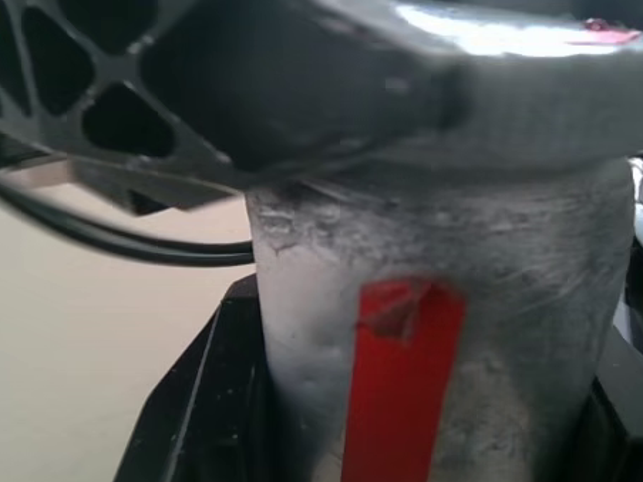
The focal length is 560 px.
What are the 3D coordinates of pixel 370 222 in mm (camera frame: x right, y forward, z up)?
(5, 58, 2)

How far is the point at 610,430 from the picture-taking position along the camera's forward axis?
0.06 m

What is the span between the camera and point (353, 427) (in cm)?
6.0

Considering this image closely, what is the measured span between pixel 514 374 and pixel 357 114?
32mm

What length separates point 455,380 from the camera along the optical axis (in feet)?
0.19

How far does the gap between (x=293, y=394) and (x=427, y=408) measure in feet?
0.05

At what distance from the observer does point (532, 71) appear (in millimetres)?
52

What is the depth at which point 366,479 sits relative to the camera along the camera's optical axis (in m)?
0.06

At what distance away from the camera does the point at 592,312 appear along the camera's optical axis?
2.33 inches

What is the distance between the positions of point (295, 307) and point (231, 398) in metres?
0.01

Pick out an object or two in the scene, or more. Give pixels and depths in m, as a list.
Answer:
- jar (453, 374): 0.057 m

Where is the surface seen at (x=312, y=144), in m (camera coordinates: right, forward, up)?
(-0.001, 0.056, 0.010)

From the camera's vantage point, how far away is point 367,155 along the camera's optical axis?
5.6cm

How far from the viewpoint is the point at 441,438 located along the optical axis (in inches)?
2.36
